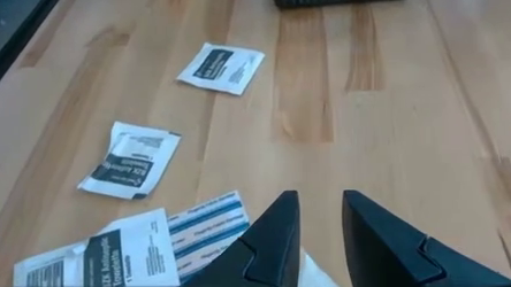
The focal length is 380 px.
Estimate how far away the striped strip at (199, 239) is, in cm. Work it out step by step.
Actual span ≈ 4.6 cm
Edges: (172, 251), (249, 219)
Span in the image = √((249 − 172)² + (251 − 219)²) = 83 px
Depth = focal length × actual span ÷ span in the image = 380 × 4.6 ÷ 83 = 21.1 cm
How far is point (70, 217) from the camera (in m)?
0.224
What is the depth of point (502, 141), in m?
0.244
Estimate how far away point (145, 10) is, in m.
0.364
